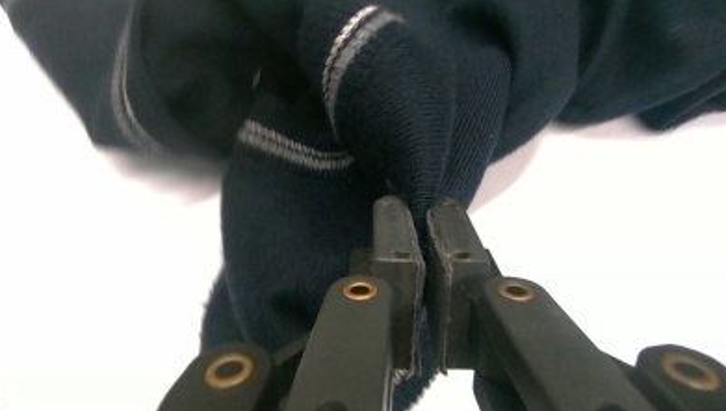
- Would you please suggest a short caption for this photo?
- A gripper pinching dark navy fabric
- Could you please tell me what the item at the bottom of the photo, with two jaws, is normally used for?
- It is a gripper, normally used for grasping and holding things.
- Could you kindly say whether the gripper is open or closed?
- Closed, or nearly so, on the fabric
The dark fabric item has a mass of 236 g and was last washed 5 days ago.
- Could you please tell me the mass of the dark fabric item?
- The dark fabric item has a mass of 236 g.
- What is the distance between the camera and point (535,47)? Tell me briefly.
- The image puts point (535,47) at a depth of 17.0 cm.
